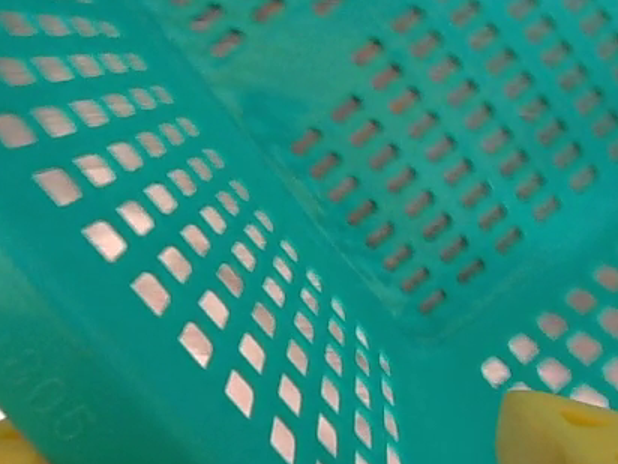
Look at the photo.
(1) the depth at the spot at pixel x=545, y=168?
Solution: 18.0 cm.
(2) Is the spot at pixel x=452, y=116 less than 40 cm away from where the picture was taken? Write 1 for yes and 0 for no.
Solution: 1
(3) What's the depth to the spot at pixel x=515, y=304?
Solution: 17.7 cm.
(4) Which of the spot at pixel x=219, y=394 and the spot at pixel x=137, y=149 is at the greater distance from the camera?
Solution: The spot at pixel x=137, y=149.
